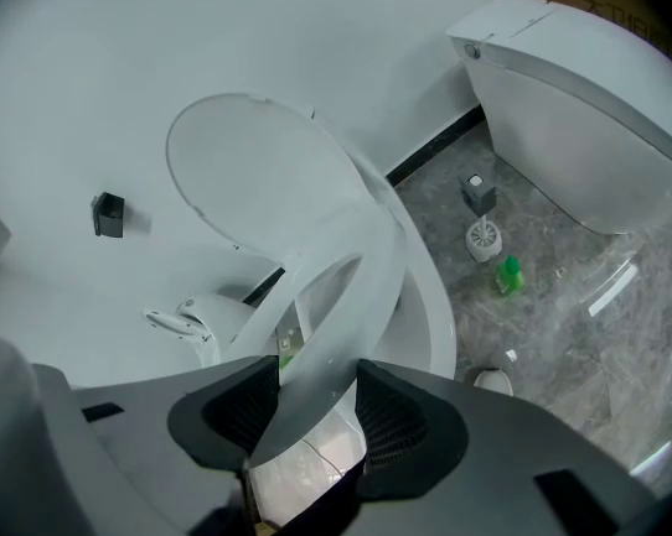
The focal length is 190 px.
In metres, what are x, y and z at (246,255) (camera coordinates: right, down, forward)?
(-0.506, -0.071, 0.984)

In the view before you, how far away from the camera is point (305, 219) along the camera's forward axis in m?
0.441

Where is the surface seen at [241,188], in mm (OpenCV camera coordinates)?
(-200, -172, 353)

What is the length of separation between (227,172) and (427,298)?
44.8 centimetres

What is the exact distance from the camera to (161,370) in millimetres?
1029

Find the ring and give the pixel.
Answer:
(346, 286)

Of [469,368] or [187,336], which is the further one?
[187,336]

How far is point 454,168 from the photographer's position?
67.2 cm

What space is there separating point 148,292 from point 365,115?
1699mm

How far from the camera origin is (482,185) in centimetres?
28.9

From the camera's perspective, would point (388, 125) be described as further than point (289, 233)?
Yes

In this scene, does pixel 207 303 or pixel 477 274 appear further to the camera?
pixel 207 303

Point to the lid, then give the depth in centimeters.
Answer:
(253,168), 32.8 centimeters

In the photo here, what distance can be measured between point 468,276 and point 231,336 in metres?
1.095

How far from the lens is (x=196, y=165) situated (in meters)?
0.292

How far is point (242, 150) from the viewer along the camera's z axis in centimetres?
29.5

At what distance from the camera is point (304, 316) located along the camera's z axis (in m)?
0.465

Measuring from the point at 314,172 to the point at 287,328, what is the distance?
0.987m

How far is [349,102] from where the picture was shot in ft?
1.620
